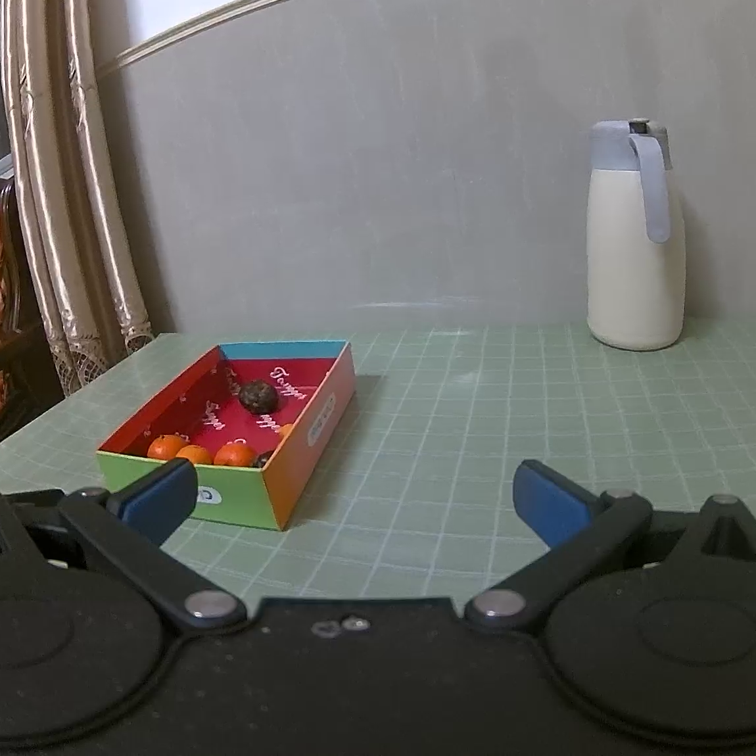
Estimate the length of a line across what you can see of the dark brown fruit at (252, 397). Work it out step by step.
Actual size ≈ 4.3 cm
Edges: (238, 397), (278, 397)
Size in the image = 278 - 238 = 40 px
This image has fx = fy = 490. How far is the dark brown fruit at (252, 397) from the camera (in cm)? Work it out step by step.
Distance from the camera = focal length × actual size / size in the image = 490 × 4.3 / 40 = 52.7 cm
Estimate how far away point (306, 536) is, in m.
0.337
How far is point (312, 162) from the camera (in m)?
0.699
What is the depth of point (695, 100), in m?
0.471
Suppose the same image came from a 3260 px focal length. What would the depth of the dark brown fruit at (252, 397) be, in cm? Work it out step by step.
Distance from the camera = focal length × actual size / size in the image = 3260 × 4.3 / 40 = 350.4 cm
